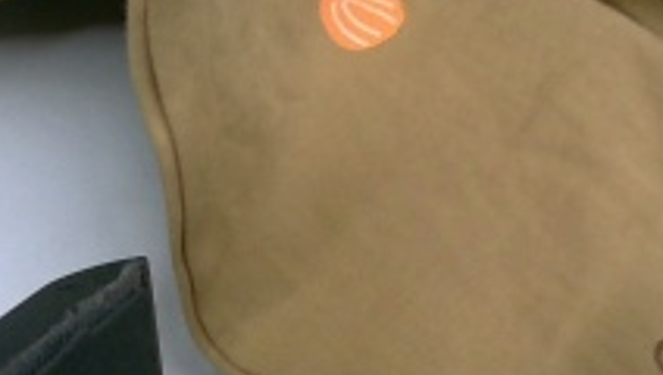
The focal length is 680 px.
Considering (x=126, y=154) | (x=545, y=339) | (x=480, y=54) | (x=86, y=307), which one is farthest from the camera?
(x=480, y=54)

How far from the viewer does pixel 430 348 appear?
0.139 metres

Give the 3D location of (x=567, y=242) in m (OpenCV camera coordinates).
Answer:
(0.057, 0.013, 0.156)

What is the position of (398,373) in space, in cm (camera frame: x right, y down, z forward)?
(1.4, 3.8, 13.5)

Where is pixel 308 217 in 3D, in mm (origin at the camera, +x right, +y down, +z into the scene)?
(-5, 7, 158)

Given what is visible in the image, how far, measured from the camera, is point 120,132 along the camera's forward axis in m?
0.170

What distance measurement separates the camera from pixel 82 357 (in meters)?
0.072

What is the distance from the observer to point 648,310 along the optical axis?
0.477 ft

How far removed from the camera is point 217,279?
5.76 inches

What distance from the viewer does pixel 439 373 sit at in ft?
0.445

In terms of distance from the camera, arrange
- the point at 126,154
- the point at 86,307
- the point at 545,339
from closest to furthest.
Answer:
the point at 86,307
the point at 545,339
the point at 126,154

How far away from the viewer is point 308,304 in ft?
0.473

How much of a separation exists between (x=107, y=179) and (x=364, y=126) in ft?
0.201

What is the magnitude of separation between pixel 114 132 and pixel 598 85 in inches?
5.01

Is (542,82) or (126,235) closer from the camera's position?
(126,235)

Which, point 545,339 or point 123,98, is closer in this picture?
point 545,339

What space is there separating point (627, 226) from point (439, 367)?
62 mm

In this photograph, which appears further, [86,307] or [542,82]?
[542,82]

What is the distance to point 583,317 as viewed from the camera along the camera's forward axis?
0.144 m

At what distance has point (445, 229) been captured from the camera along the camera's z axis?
0.157m

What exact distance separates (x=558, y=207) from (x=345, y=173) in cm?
5.3

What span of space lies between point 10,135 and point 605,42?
0.512 ft

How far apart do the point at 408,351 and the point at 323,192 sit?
0.044 meters
